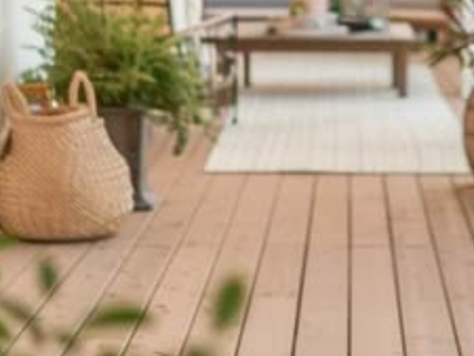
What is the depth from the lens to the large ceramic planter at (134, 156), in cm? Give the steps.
Edge pixels: (115, 106), (150, 210)
Actual size parallel to the image plane ≈ 41.5 cm
Size in pixels = √((150 − 115)² + (210 − 106)²) = 110 px
Focal length ≈ 1910 px
Distance from the camera = focal length × actual size ÷ size in pixels = 1910 × 41.5 ÷ 110 = 720.6 cm
